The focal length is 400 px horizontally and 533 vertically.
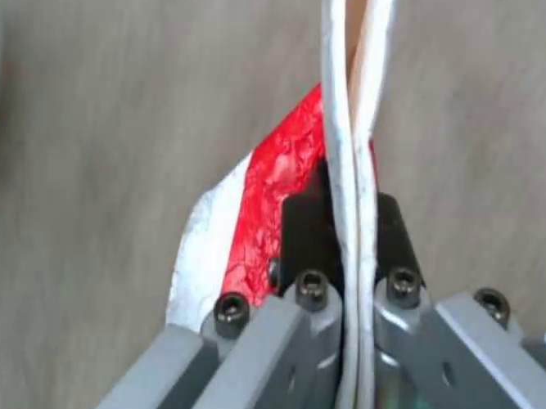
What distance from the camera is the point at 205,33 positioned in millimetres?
353

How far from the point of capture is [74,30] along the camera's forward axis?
36.4cm

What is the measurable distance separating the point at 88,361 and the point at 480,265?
0.26 m

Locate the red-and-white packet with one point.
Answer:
(275, 178)

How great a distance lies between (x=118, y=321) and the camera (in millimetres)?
265

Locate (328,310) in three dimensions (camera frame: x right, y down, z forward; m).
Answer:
(0.013, 0.019, 0.093)

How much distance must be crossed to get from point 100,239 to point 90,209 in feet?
0.07

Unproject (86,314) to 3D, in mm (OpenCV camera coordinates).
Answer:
(-121, 54, 268)

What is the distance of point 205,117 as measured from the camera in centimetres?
31.9

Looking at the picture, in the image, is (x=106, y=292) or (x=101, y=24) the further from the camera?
(x=101, y=24)

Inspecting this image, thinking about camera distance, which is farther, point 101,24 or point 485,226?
point 101,24

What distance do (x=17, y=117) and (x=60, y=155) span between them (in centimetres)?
5.2

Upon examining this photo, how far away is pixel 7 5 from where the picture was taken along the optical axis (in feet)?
1.25

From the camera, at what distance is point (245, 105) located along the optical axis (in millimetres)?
322

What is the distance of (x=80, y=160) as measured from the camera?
0.31 metres

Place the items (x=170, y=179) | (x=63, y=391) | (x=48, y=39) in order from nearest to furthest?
(x=63, y=391) < (x=170, y=179) < (x=48, y=39)

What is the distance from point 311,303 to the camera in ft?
0.30
